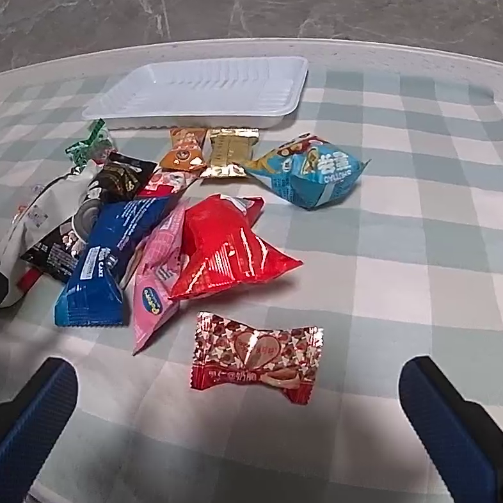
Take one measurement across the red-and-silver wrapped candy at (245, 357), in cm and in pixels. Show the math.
Physical size ~ 7.0 cm
Edge pixels: (194, 350), (318, 367)
Apparent size = sqrt((318 - 194)**2 + (367 - 350)**2) = 125 px
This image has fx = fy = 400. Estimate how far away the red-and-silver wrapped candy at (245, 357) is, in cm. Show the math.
Distance from the camera = focal length * physical size / apparent size = 400 * 7.0 / 125 = 22.4 cm
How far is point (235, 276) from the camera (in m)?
0.23
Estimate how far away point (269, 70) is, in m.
0.54
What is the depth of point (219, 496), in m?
0.17
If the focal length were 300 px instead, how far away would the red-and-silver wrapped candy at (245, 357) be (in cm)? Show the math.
Distance from the camera = focal length * physical size / apparent size = 300 * 7.0 / 125 = 16.8 cm
